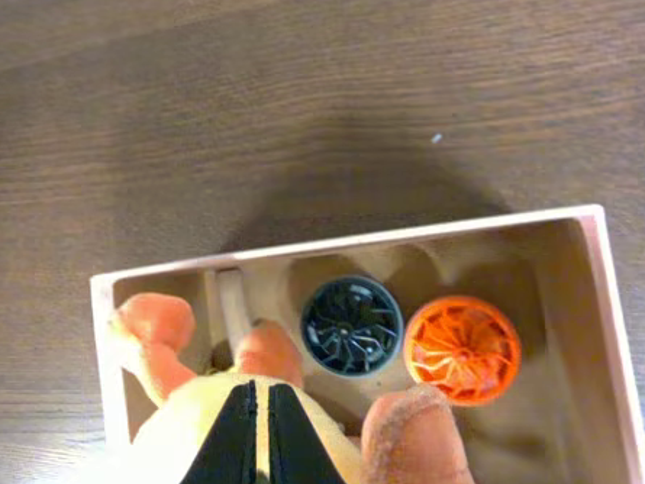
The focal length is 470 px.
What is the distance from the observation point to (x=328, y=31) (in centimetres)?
27.5

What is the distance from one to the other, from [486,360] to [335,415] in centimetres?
9.0

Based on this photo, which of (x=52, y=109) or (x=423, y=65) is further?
(x=52, y=109)

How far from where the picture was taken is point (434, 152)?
260 millimetres

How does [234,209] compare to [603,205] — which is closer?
[603,205]

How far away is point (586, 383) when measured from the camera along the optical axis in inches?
9.28

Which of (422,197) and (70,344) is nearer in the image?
(422,197)

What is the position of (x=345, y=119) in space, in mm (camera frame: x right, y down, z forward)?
(12, -70, 272)

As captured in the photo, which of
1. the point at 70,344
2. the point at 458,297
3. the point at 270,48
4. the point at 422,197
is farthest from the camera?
the point at 70,344

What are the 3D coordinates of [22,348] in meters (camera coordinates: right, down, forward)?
(-0.219, 0.078, 0.320)

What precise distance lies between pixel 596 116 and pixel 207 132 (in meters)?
0.21

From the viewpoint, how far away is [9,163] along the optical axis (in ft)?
1.08

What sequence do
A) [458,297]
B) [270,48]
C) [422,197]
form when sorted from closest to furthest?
[458,297] < [422,197] < [270,48]

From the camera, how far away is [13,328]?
32.2 centimetres

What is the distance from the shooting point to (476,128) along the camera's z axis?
25.6 cm

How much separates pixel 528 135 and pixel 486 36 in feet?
0.19

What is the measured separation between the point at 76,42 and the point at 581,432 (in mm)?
389

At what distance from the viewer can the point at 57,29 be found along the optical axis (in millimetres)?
322

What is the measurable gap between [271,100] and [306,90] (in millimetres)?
22

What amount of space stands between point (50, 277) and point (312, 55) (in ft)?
0.77

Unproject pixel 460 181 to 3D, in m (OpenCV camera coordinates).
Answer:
(0.071, -0.032, 0.257)

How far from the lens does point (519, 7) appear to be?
253mm

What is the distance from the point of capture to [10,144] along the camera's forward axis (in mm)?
329
